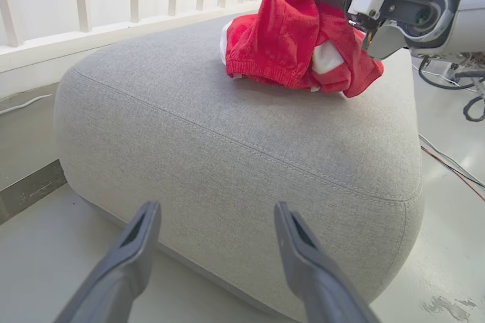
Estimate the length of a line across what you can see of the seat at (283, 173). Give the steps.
True span: about 49.9 cm
Edge pixels: (55, 127), (423, 202)
Span in the image = sqrt((423 - 55)^2 + (202 - 127)^2) = 376 px
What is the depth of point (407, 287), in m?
0.611
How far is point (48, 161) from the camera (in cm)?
59.4
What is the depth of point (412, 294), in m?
0.598
